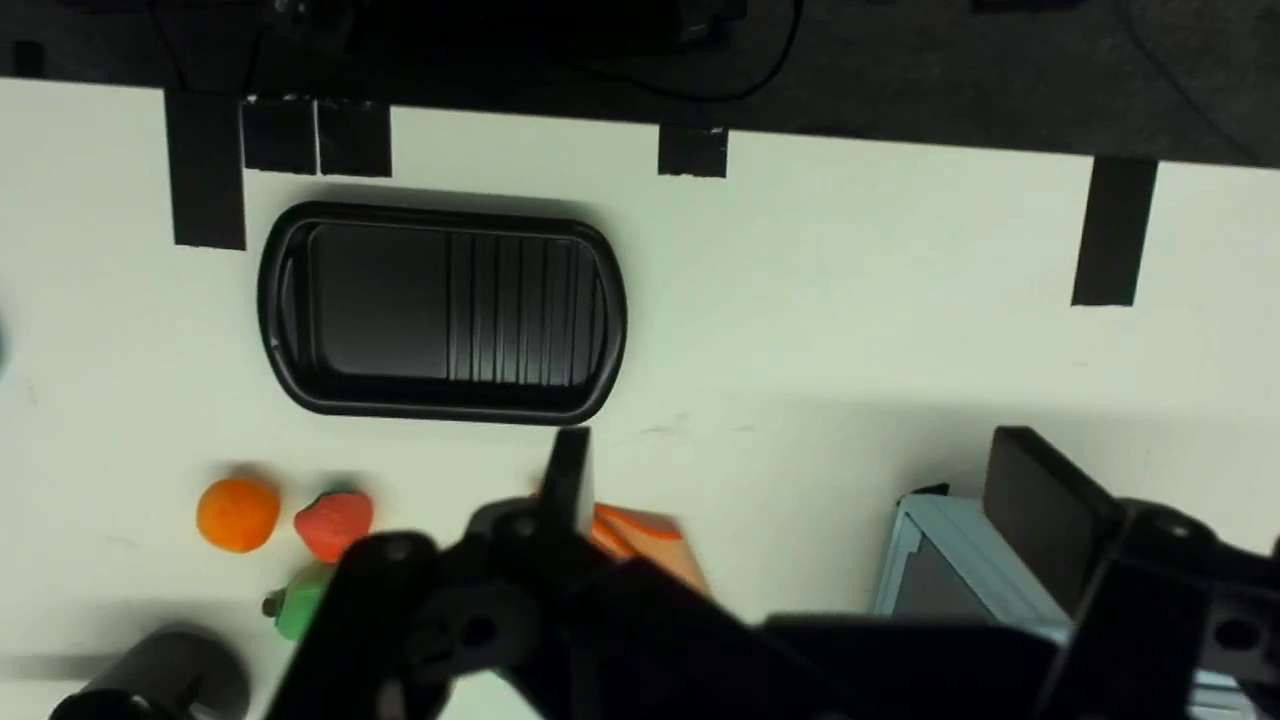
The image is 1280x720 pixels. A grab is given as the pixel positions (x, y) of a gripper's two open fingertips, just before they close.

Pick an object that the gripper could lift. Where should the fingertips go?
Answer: [[205, 472], [286, 539]]

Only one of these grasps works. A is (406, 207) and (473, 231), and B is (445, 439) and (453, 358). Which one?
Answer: B

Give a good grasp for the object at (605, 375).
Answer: [[449, 424], [450, 372]]

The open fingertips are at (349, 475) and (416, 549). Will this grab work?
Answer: No

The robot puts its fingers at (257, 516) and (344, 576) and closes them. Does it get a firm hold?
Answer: No

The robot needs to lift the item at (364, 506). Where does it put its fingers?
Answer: [[305, 486], [356, 537]]

